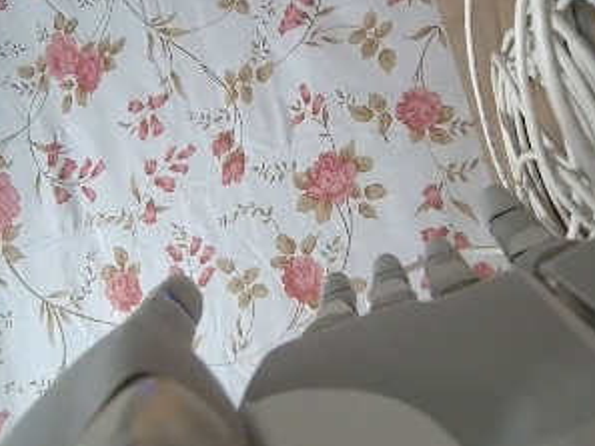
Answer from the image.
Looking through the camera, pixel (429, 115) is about 487 millimetres away.
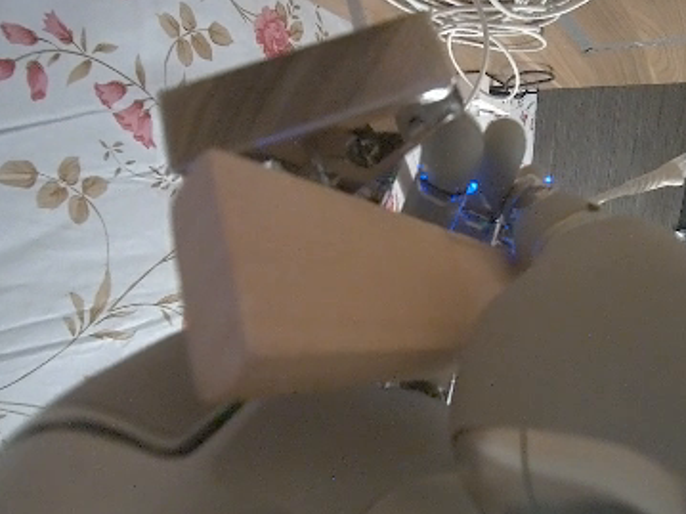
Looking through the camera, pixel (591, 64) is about 624 millimetres away.
